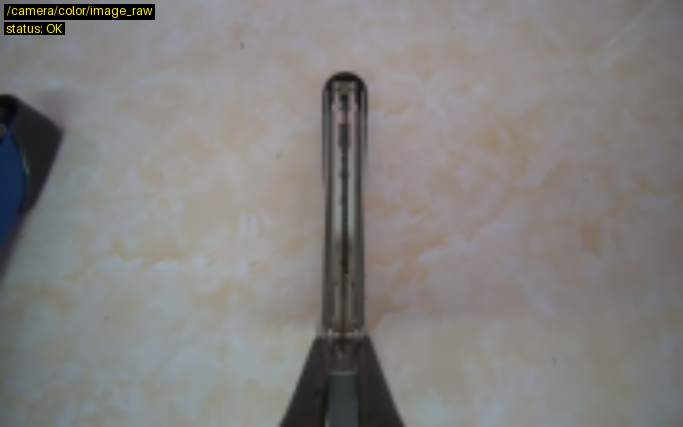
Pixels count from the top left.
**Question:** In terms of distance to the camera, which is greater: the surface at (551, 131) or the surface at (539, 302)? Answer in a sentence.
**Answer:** The surface at (551, 131) is the more distant one.

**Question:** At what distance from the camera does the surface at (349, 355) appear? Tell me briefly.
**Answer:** Close to 10.6 centimetres.

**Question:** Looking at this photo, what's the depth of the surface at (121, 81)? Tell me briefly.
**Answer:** Somewhere near 18.2 centimetres.

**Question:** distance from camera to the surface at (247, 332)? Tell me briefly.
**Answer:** Depth: 14.4 centimetres.

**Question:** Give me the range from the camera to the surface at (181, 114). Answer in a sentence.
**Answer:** It's 17.5 centimetres away.

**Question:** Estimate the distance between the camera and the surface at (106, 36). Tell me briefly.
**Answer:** Approximately 19.1 centimetres.

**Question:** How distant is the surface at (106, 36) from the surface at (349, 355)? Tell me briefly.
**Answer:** Straight line: 28.3 centimetres.

